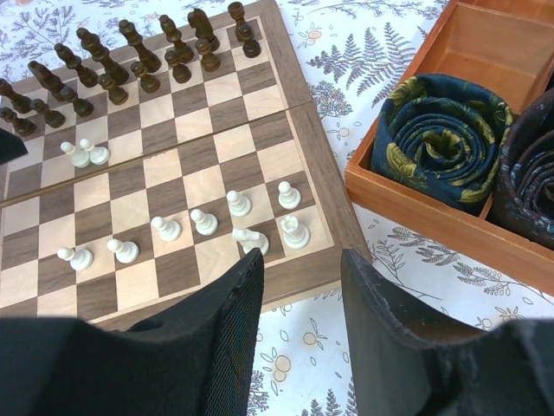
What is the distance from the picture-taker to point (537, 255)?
0.195 meters

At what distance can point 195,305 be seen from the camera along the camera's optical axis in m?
0.090

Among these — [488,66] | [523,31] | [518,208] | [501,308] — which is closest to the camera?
[518,208]

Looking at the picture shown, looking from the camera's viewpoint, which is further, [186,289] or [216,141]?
[216,141]

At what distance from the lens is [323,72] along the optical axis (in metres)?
0.347

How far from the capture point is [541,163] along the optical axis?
0.220 metres

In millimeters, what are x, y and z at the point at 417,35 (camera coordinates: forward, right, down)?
(342, 132, -162)

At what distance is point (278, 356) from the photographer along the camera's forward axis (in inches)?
9.92

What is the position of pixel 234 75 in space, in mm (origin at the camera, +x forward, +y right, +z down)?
(334, -37, -116)

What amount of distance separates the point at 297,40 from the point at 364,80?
0.087 meters

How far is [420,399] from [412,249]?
0.219 m

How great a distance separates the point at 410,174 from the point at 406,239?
7.0 cm

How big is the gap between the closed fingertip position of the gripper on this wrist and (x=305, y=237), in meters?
0.103

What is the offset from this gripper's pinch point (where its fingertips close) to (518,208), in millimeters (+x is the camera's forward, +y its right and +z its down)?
(36, 115, -20)

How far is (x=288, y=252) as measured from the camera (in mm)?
254

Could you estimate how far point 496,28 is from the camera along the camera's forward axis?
0.918 ft

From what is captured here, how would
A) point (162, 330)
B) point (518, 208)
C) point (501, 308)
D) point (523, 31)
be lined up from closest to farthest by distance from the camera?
1. point (162, 330)
2. point (518, 208)
3. point (501, 308)
4. point (523, 31)

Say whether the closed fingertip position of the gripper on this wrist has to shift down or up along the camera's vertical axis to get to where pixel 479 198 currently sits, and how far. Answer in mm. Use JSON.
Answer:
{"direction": "up", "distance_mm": 26}

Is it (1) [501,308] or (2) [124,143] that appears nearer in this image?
(1) [501,308]

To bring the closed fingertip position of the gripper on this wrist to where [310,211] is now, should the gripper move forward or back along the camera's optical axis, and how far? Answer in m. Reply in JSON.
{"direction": "forward", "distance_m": 0.114}

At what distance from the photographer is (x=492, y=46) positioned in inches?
11.54

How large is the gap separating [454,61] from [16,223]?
1.280 ft

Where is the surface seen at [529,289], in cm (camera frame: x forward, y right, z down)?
(23.2, 16.6, 5.3)

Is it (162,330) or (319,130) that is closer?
(162,330)

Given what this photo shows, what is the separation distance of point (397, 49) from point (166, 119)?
0.218 metres

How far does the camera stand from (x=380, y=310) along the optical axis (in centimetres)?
8.2

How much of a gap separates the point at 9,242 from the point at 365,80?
32.5 cm
